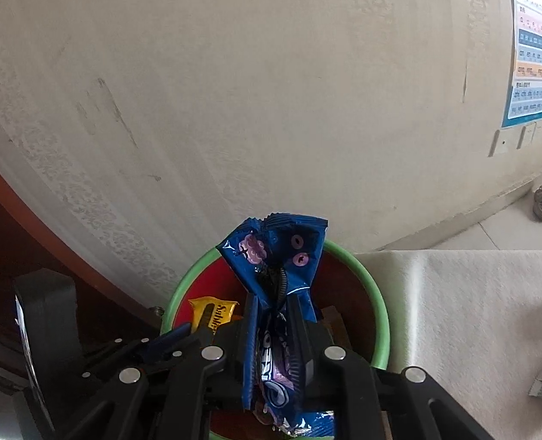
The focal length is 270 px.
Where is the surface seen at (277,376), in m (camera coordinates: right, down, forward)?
(0.003, 0.066, 0.099)

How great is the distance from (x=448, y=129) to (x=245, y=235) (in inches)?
21.24

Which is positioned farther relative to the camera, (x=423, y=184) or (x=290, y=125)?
(x=423, y=184)

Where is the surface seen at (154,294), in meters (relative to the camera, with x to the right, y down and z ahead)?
(-0.292, 0.182, 0.597)

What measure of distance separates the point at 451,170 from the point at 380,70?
35.6cm

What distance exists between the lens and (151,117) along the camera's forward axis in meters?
0.318

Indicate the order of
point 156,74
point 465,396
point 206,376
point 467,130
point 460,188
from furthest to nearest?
point 460,188, point 467,130, point 156,74, point 465,396, point 206,376

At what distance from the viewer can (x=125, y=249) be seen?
470 mm

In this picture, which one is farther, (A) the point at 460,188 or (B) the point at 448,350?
(A) the point at 460,188

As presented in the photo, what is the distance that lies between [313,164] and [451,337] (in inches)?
13.34

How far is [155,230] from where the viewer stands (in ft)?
1.512

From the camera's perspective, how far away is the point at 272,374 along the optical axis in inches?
3.91

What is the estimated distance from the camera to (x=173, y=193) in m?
0.415

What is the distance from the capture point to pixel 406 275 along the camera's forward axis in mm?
253

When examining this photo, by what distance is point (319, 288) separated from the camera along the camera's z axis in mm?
347

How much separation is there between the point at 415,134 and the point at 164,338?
0.520 metres

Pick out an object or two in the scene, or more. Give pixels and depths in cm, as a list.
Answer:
- white cloth (462, 314): 21.2 cm

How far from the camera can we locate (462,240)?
719mm
